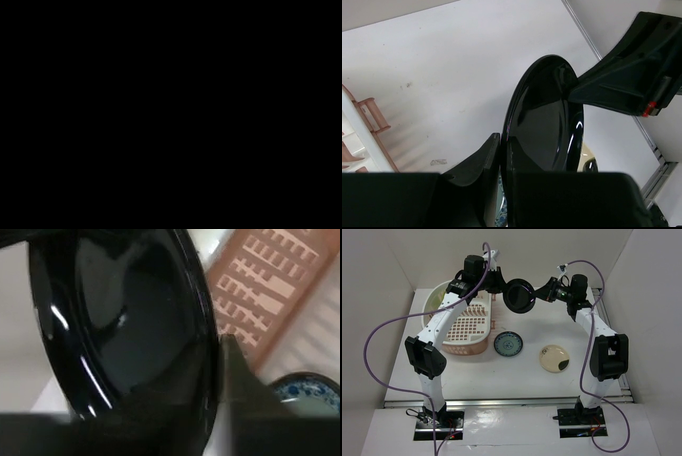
The lateral offset of the pink rack at (306,238) from the gripper fingertips is 8.1cm right.
The depth of the pink rack at (306,238) is 42.1cm.
